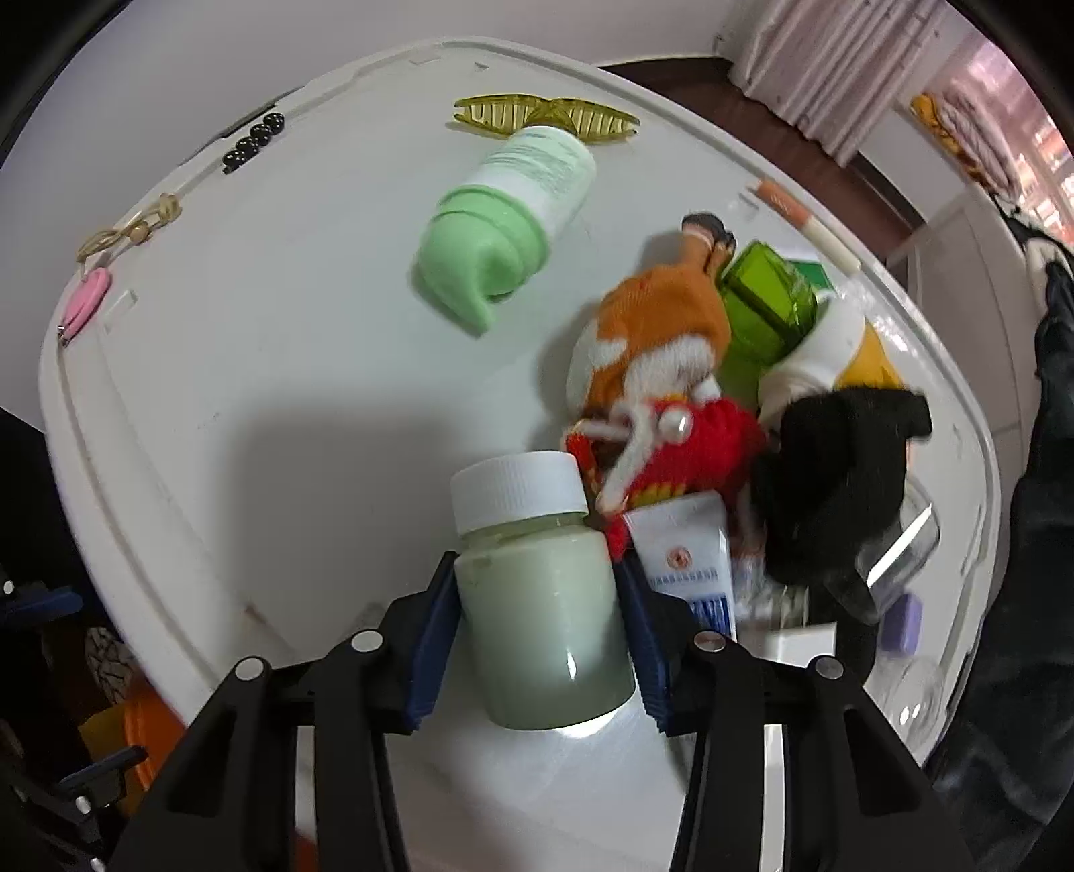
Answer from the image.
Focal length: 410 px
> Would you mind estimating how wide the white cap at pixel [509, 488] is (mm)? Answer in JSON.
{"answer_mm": 15}
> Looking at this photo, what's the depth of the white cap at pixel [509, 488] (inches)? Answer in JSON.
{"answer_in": 3.8}
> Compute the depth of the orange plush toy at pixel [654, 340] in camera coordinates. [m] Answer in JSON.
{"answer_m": 0.112}
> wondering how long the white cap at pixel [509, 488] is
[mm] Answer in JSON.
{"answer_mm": 33}
